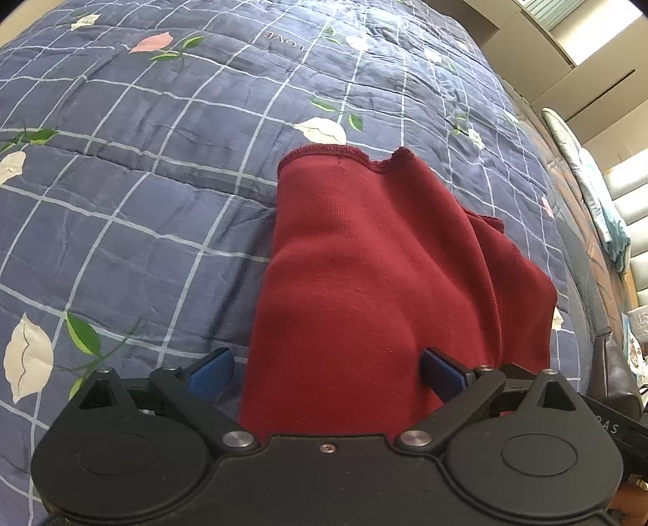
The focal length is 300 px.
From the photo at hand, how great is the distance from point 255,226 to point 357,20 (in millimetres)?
516

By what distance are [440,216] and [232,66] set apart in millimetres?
257

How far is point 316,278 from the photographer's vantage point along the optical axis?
14.0 cm

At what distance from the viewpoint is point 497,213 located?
32.2cm

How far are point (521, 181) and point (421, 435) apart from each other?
1.585ft

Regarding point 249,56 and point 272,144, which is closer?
point 272,144

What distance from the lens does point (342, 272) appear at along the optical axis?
14.3cm

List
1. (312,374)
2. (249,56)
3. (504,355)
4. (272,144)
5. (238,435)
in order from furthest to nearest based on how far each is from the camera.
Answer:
1. (249,56)
2. (272,144)
3. (504,355)
4. (312,374)
5. (238,435)

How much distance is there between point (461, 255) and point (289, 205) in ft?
0.372

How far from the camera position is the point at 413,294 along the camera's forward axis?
15.7 cm

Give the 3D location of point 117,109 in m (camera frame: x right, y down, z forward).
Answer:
(-0.178, -0.144, 0.180)

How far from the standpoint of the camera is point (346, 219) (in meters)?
0.157

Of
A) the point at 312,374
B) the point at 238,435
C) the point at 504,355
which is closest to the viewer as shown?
the point at 238,435

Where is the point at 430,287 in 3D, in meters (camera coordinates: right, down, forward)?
(0.058, 0.005, 0.166)

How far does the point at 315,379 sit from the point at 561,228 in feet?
2.239

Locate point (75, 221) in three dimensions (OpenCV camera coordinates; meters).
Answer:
(-0.167, -0.039, 0.147)

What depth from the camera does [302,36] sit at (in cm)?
32.3

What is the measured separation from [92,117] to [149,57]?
10.3cm

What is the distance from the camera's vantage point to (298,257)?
0.145 m

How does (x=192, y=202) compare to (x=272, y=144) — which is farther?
(x=272, y=144)

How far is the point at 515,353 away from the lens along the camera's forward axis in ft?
0.605

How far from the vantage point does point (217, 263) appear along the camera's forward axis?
0.184 meters
